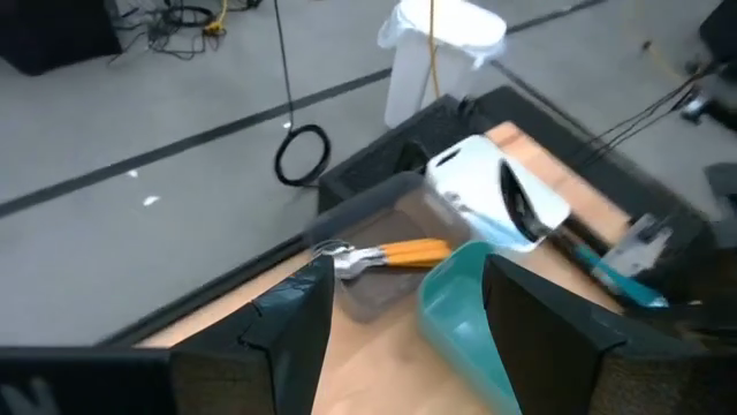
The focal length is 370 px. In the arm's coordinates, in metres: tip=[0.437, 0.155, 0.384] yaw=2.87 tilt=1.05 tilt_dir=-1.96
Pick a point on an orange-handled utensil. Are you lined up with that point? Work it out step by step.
Orange-handled utensil: at (386, 254)
Spot straight below the gripper: below the image
Gap right in the image ≈ 0.080 m
Gap up in the image ≈ 0.235 m
Image right, in the arm's axes = (cos(yaw), sin(yaw)) = (cos(2.87), sin(2.87)) = (-0.963, 0.268)
Image up, in the arm's axes = (-sin(yaw), cos(yaw)) = (-0.268, -0.963)
Move = gap right * image right + gap up * image up = 0.080 * (-0.963, 0.268) + 0.235 * (-0.268, -0.963) = (-0.140, -0.205) m
New position = tip + move = (0.437, 0.155) + (-0.140, -0.205) = (0.297, -0.050) m
Distance to move = sqrt((-0.140)^2 + (-0.205)^2) = 0.248 m
Lined up (within 0.02 m)? 0.248 >= 0.02, so no
